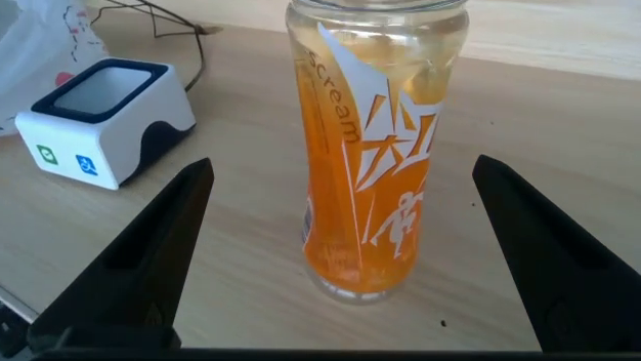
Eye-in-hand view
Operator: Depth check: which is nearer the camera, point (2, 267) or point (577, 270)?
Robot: point (577, 270)
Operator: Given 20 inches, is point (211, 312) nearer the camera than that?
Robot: yes
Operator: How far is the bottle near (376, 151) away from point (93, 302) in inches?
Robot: 4 inches
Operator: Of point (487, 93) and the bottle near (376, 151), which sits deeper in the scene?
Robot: point (487, 93)
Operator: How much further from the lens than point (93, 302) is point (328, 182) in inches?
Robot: 3 inches
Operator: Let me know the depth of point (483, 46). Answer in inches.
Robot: 17 inches
